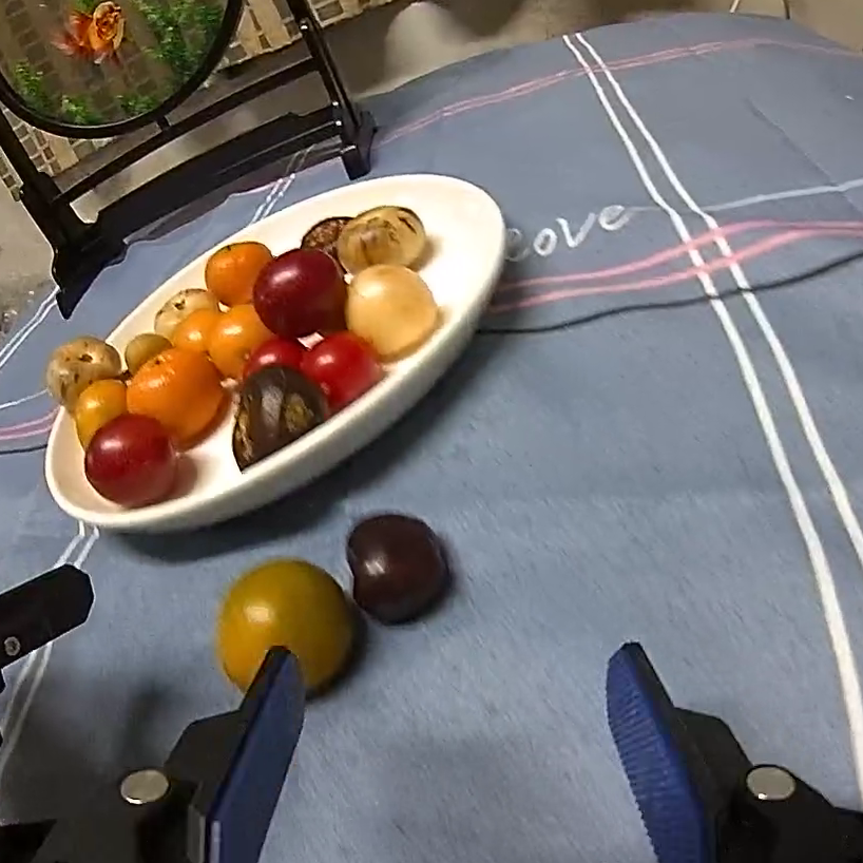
(1) Camera-wise, the black stand or the white plate, which is closer?
Solution: white plate
(2) As seen in the photo, which lies farther from the camera: the dark purple fruit near x=279, y=416 or the yellow fruit near x=286, y=625?
Solution: dark purple fruit
(3) How wide do my fingers need to spread to hold the small dark fruit near x=397, y=569? (in centimetres)
Solution: 2.8
